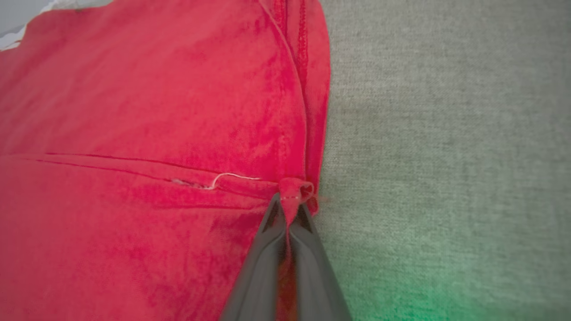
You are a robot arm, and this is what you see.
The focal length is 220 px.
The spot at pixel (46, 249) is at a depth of 11 cm.
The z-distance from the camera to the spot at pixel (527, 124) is 8 cm.
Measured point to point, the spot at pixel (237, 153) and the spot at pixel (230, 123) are 2 cm apart.
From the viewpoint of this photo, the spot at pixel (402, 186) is 9 cm away.
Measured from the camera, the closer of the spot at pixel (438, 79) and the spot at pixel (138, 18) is the spot at pixel (438, 79).
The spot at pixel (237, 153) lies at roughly 11 cm from the camera.
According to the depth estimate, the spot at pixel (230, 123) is 11 cm from the camera.
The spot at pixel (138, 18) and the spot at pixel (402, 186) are 22 cm apart.
